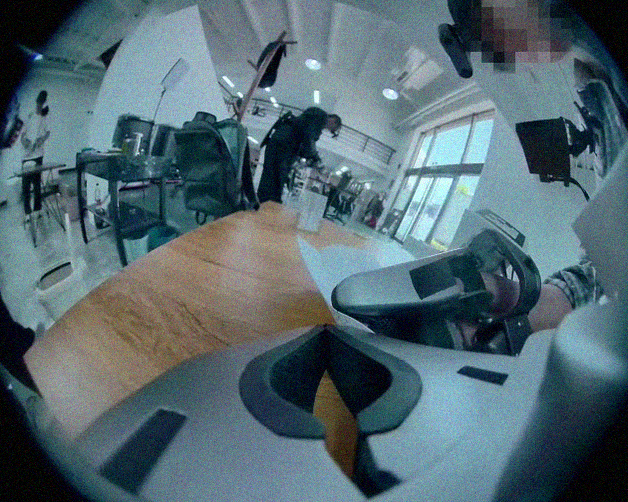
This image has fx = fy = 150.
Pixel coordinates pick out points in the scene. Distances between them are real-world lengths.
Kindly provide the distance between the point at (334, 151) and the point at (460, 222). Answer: Somewhere around 16.6 feet.
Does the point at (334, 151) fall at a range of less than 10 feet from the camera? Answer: No.
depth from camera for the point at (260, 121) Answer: About 15.7 feet.
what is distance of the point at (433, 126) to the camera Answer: It's 11.2 feet away.
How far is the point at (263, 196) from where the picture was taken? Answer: Approximately 5.1 feet.
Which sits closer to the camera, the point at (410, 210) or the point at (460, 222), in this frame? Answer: Pretty sure it's the point at (460, 222).
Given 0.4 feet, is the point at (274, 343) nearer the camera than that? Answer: Yes.
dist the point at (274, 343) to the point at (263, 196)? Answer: Just about 5.5 feet.
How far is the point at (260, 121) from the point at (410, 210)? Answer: They're about 21.8 feet apart.
